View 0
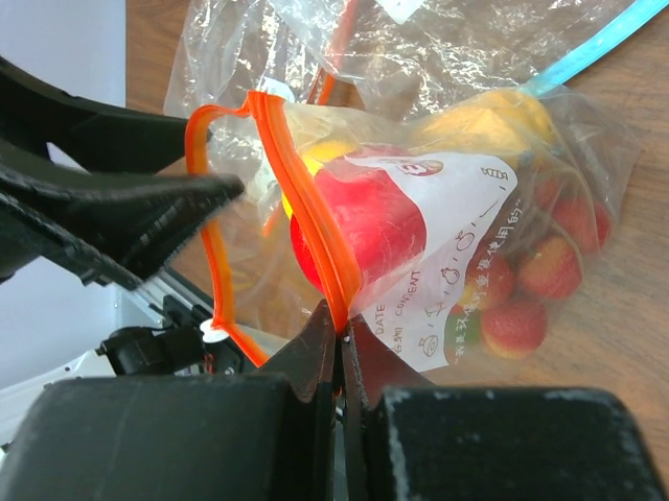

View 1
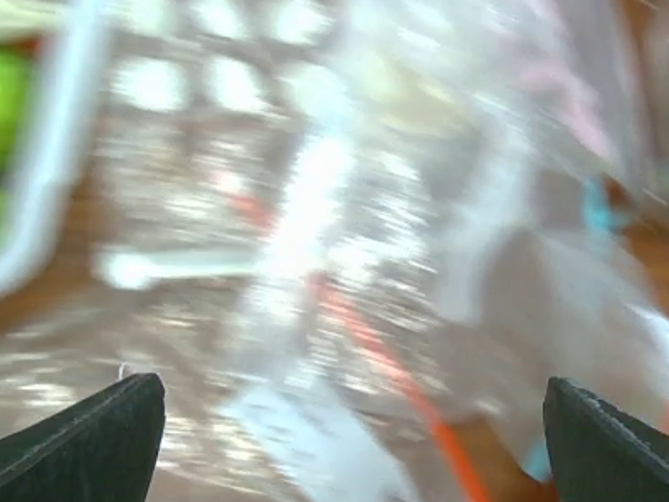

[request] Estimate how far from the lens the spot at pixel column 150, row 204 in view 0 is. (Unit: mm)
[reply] 204
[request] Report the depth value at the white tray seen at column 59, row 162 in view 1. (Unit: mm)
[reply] 294
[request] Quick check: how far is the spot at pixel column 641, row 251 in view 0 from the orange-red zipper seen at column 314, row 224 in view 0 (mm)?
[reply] 265
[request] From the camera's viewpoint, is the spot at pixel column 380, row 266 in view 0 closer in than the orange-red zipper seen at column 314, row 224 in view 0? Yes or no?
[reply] No
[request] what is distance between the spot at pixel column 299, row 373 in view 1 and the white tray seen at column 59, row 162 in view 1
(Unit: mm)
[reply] 170
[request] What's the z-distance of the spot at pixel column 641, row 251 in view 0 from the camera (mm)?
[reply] 277
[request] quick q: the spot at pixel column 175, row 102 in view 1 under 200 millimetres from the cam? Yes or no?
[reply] No
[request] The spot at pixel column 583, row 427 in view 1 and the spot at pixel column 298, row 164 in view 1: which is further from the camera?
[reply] spot at pixel column 298, row 164 in view 1
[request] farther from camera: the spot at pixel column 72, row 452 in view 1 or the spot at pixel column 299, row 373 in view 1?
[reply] spot at pixel column 299, row 373 in view 1
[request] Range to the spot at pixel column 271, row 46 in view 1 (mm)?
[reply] 366
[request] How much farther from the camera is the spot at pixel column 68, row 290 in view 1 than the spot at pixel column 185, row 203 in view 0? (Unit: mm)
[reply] 158
